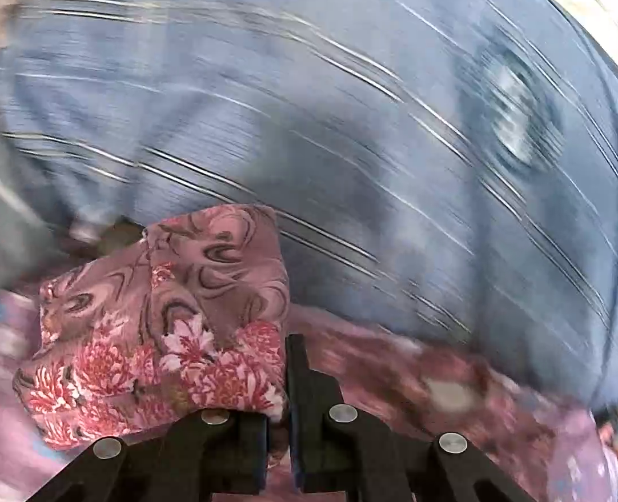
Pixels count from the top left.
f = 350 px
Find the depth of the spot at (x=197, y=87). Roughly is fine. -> 23 cm
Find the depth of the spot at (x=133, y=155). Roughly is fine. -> 24 cm
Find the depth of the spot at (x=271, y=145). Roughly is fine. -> 25 cm
